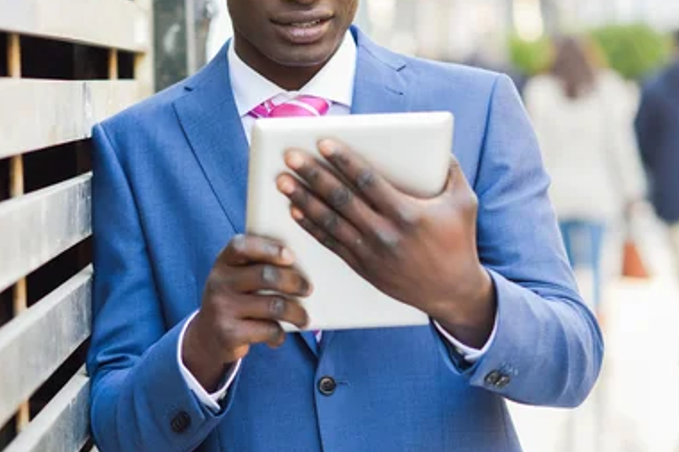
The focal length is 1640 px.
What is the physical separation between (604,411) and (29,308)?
672 centimetres

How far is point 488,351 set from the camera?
1981 millimetres

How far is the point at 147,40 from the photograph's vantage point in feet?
11.2

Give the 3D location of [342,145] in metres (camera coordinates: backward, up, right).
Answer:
(-1.75, 0.09, 0.00)

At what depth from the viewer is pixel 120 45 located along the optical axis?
2.95 metres

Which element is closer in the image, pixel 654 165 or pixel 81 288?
pixel 81 288

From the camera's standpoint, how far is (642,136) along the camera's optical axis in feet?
33.6

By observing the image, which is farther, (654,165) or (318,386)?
(654,165)

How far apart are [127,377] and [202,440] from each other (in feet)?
0.46

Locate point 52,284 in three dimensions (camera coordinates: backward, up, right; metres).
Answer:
(-2.47, -0.09, -0.43)

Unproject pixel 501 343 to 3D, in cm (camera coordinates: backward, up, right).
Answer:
(-198, -14, 19)

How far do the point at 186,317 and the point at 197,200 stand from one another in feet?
0.55

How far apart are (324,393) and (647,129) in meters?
8.26

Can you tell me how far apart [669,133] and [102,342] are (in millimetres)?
7996

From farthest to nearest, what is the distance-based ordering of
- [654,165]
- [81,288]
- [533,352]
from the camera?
[654,165] > [81,288] > [533,352]

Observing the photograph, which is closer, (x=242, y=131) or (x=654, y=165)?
(x=242, y=131)

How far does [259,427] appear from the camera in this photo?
2.20 m

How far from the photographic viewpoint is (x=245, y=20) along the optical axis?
2.22 m

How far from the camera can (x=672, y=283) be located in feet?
45.7

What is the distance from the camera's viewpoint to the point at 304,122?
5.82ft

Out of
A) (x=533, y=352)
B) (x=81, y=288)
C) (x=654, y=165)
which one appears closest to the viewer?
(x=533, y=352)

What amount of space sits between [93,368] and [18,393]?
402 mm

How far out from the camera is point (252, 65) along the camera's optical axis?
233cm
